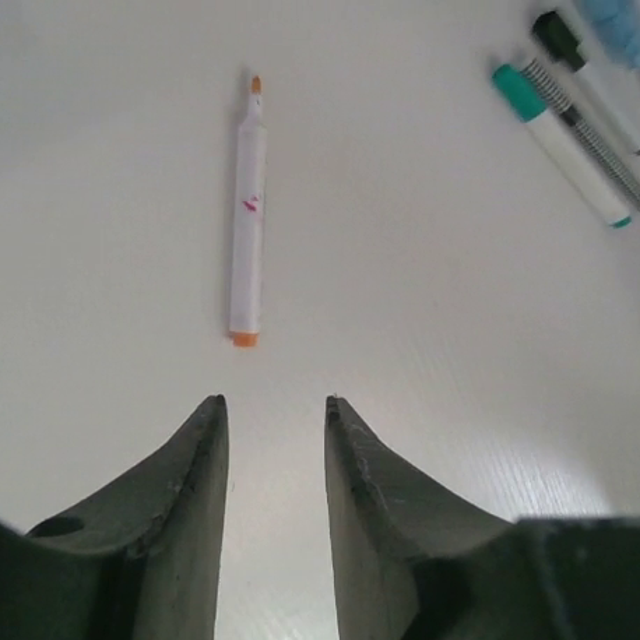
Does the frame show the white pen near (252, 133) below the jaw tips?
No.
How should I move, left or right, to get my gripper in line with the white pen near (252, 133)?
It's left for the white pen near (252, 133).
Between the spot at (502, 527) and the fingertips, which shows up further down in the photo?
The spot at (502, 527) is further down in the photo.
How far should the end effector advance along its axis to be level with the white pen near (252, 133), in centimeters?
Looks like 14.5 cm.
